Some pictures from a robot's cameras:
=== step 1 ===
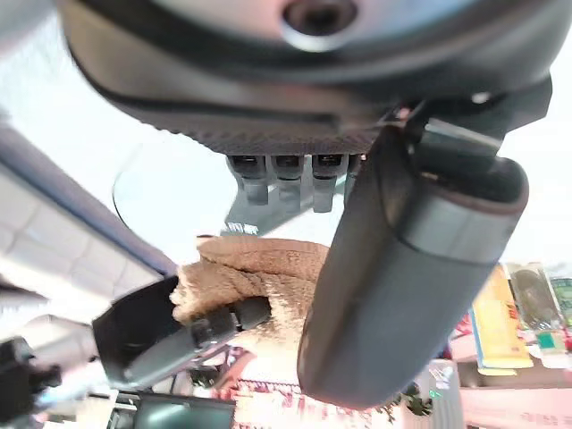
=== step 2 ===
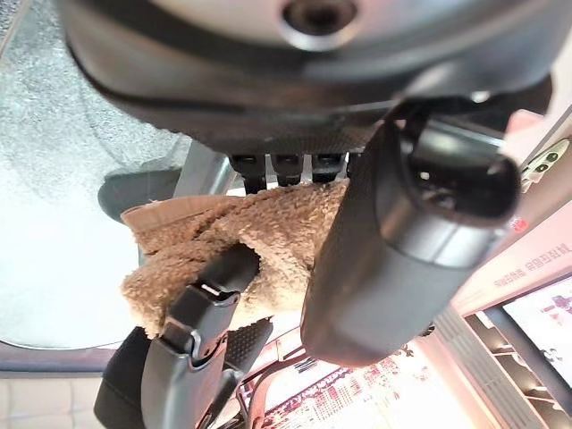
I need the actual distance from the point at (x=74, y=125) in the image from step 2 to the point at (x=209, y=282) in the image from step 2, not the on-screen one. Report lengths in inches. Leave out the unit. 24.4
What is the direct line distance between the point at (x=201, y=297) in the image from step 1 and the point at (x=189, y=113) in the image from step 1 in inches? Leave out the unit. 7.4
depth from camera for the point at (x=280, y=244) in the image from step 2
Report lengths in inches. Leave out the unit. 4.4
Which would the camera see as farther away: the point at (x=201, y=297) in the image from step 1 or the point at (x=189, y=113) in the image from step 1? point at (x=201, y=297) in the image from step 1
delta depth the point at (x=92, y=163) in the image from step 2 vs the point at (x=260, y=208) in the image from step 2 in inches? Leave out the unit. 18.8
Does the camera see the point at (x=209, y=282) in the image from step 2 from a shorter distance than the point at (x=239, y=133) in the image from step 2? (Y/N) N
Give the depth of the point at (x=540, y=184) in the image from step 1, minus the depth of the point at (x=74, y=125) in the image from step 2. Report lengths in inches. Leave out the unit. -7.4
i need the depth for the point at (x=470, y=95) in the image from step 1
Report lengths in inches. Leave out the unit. 2.1
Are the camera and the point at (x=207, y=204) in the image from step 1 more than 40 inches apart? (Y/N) N
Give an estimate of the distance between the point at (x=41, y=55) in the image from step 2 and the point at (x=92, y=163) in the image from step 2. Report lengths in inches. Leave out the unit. 8.6
